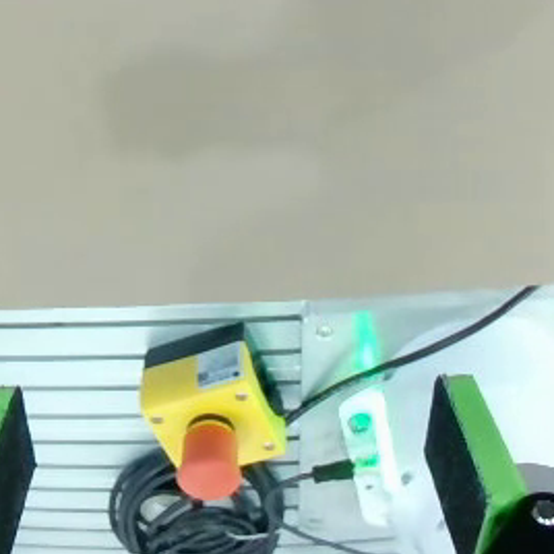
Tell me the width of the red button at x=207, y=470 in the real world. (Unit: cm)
3.2 centimetres
